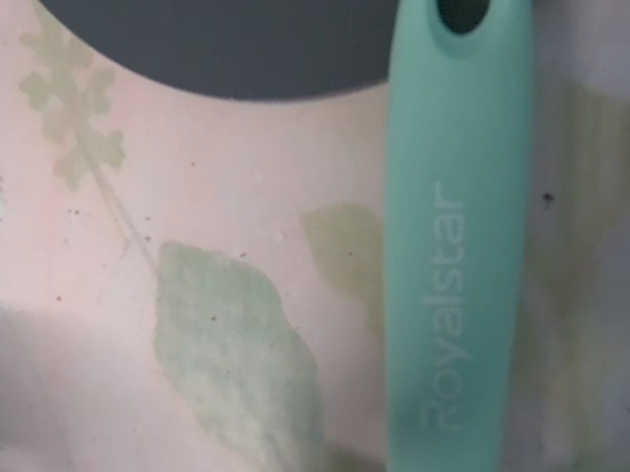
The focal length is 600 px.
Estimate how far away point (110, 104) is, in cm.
11.9
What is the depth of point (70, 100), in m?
0.122
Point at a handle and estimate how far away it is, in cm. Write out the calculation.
Location: (458, 136)
Opposite edges: (385, 269), (519, 275)
Size in pixels = √((519 - 385)² + (275 - 269)²) = 134 px
Actual size ≈ 1.9 cm
Depth = focal length × actual size / size in pixels = 600 × 1.9 / 134 = 8.5 cm
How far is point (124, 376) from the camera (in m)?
0.128
